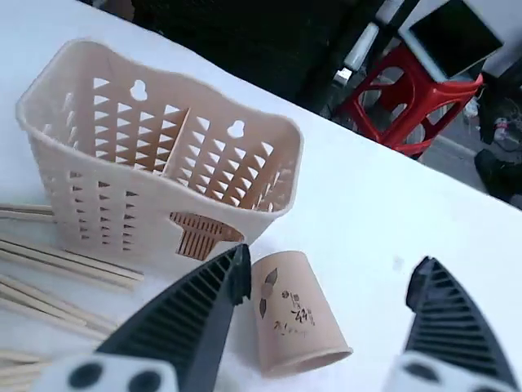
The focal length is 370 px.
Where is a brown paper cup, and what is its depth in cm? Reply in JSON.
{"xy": [299, 336], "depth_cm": 26.2}
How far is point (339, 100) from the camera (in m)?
1.464
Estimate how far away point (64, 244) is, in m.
0.309
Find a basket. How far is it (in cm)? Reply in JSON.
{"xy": [155, 163], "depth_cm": 32.8}
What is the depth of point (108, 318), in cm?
29.3
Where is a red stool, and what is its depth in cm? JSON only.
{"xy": [416, 90], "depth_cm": 118.4}
